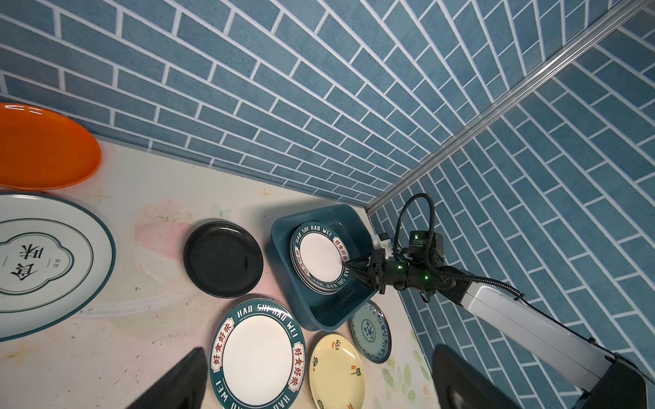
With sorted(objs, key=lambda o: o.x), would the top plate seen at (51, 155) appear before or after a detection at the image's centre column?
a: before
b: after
a

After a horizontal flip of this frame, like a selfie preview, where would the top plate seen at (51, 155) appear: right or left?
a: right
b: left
a

